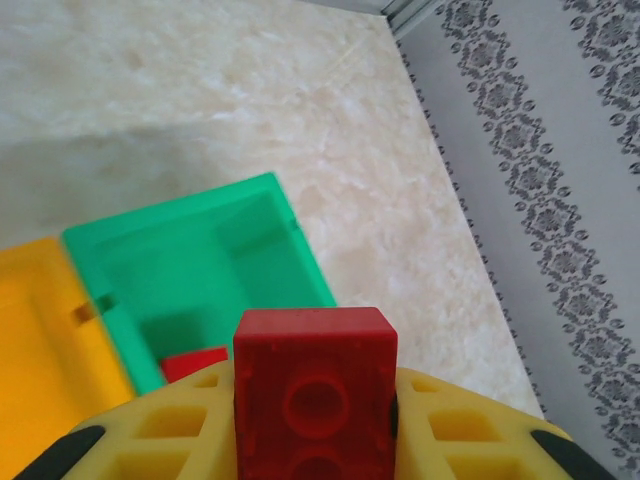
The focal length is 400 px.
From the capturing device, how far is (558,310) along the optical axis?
0.534 m

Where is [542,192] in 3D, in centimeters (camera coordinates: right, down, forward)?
(30.1, -6.7, 51.2)

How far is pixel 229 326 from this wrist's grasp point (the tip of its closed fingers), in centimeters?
19.5

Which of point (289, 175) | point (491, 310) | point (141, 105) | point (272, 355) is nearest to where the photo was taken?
point (272, 355)

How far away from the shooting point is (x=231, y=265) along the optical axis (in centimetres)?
29.0

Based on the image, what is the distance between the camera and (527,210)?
1.744ft

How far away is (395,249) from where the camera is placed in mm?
417

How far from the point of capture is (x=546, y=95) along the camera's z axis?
48.3 cm

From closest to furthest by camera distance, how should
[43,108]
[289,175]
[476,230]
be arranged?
1. [43,108]
2. [289,175]
3. [476,230]

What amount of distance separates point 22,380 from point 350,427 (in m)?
0.207

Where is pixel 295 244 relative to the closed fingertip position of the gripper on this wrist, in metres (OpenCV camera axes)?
(-0.012, -0.034, 0.142)

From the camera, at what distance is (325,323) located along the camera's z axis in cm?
7.2

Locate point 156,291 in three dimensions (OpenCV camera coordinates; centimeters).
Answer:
(-10.1, 3.1, 25.3)

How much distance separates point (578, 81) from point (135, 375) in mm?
542

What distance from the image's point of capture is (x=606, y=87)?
17.28 inches

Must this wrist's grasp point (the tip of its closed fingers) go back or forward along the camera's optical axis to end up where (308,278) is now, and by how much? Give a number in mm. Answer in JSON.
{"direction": "forward", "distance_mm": 145}

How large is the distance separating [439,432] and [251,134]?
1.004 feet

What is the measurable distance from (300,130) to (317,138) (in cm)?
2.0

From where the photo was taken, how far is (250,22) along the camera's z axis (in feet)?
1.222

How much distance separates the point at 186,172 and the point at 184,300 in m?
0.095

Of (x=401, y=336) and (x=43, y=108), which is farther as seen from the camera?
(x=401, y=336)

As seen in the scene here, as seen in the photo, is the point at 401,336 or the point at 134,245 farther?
the point at 401,336

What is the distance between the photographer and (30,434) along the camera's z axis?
7.74 inches

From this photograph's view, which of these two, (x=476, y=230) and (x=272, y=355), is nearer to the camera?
(x=272, y=355)

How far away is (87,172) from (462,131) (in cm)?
49.6

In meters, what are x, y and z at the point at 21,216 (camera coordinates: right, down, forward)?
(-0.166, -0.015, 0.221)

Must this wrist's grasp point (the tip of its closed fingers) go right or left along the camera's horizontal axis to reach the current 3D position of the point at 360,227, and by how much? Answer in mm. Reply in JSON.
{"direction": "right", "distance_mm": 46}
